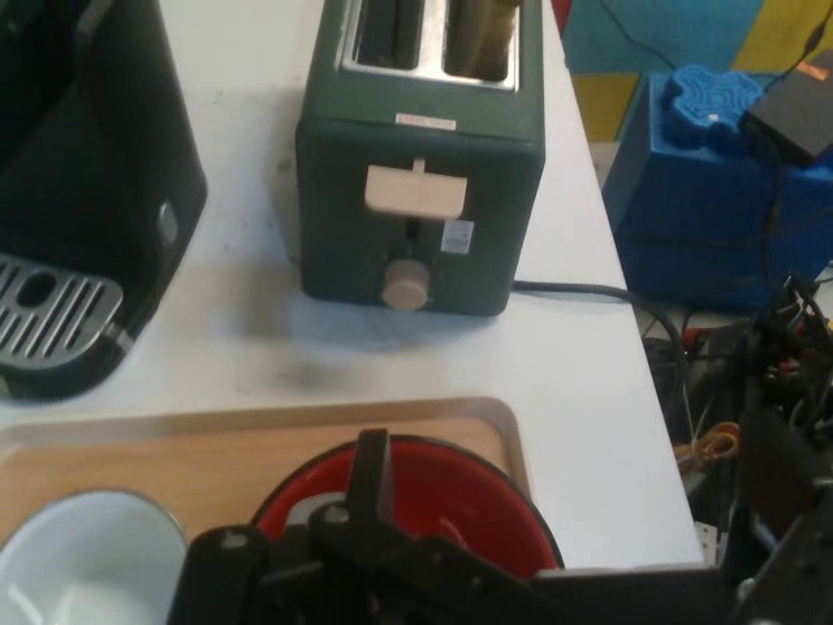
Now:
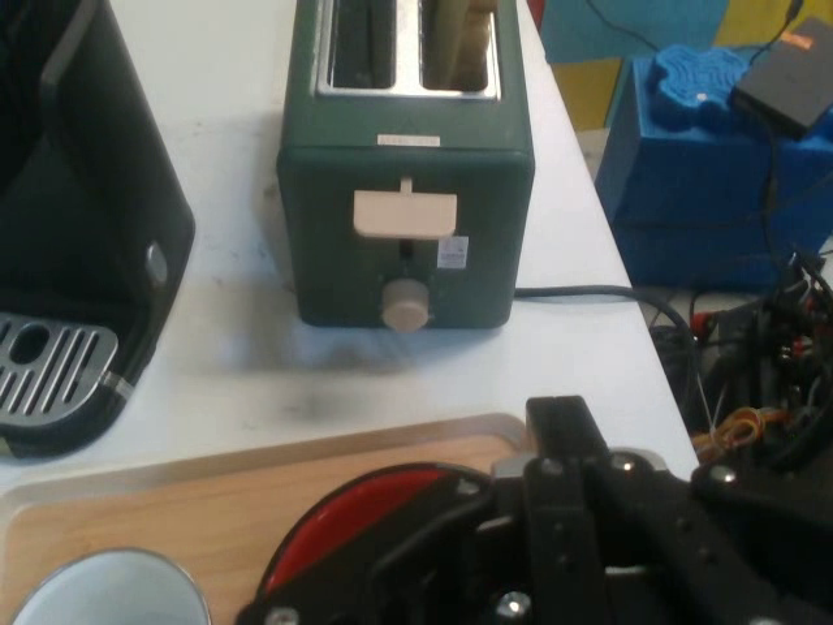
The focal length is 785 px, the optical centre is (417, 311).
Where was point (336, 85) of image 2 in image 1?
[360, 62]
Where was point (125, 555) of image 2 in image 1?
[116, 494]
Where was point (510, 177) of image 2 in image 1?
[521, 167]
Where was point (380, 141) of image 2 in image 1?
[398, 119]
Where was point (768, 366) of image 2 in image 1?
[754, 384]
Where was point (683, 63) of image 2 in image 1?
[699, 83]
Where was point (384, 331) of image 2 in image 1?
[382, 309]
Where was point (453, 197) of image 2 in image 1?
[463, 180]
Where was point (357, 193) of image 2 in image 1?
[371, 168]
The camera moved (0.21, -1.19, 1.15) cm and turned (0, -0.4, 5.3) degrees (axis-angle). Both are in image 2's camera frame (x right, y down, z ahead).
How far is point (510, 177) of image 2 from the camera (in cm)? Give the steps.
Same point in image 1: (521, 167)
Lens distortion: small
Without the rotation = (521, 167) rotated by (0, 0.4, -5.3) degrees = (513, 158)
Disparity in y = 158 − 177 = -19 px
Pixels from centre = 158 − 311 = -153 px
Depth = (focal length × move down − pixels from centre × move ahead) ÷ disparity = (785 × (-1.19) − (-153) × 1.15) ÷ (-19) = (-934.15 − (-175.95)) ÷ (-19) = -758.2 ÷ (-19) = 39.9 cm
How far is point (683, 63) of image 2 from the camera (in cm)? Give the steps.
Same point in image 1: (699, 83)
Lens distortion: small
Without the rotation = (699, 83) rotated by (0, 0.4, -5.3) degrees = (683, 57)
Disparity in y = 57 − 63 = -6 px, too small to triangulate
Estimated depth ≈ 101.0 cm
